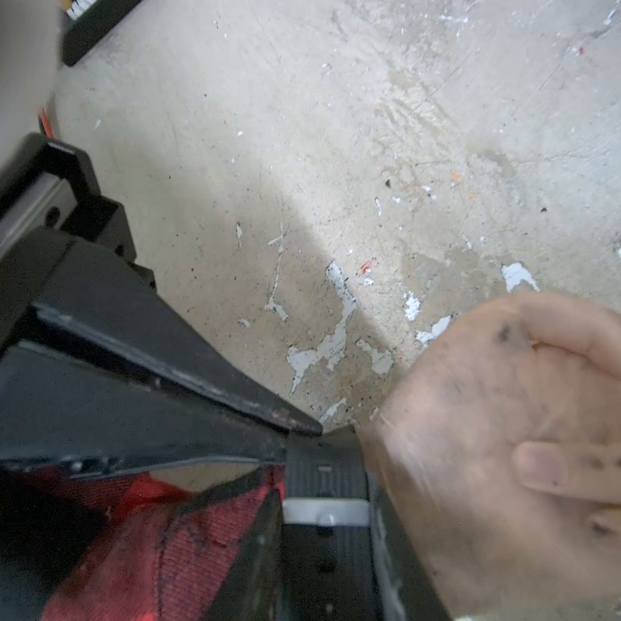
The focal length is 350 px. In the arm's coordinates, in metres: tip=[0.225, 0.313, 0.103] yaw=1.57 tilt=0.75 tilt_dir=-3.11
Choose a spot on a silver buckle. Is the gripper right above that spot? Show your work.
Silver buckle: pixel (325, 509)
Where the gripper would land: (323, 508)
Offset right in the image: about 0.000 m
Offset up in the image: about 0.002 m
Image right, in the arm's axes = (cos(yaw), sin(yaw)) = (cos(1.57), sin(1.57)) = (0.001, 1.000)
Image up, in the arm's axes = (-sin(yaw), cos(yaw)) = (-1.000, 0.001)
Move = offset right * image right + offset up * image up = 0.000 * (0.001, 1.000) + 0.002 * (-1.000, 0.001) = (-0.002, 0.000) m
Goal = tip + move = (0.225, 0.313) + (-0.002, 0.000) = (0.223, 0.313) m
Length of the move = sqrt((-0.002)^2 + 0.000^2) = 0.002 m
Lined up (within 0.02 m)? 0.002 < 0.02, so yes
